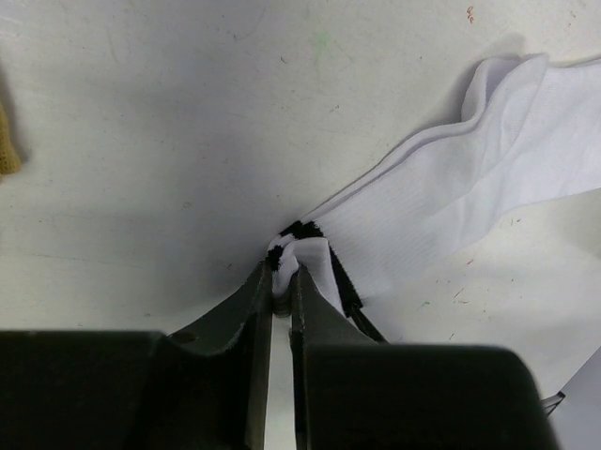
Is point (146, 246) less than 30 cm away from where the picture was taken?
Yep
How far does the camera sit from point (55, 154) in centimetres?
Depth: 9.8 cm.
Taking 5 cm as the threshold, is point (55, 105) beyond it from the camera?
Yep
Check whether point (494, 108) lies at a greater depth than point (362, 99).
Yep
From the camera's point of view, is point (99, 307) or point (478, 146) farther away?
It's point (478, 146).
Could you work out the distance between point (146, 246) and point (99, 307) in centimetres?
About 2.9 cm.
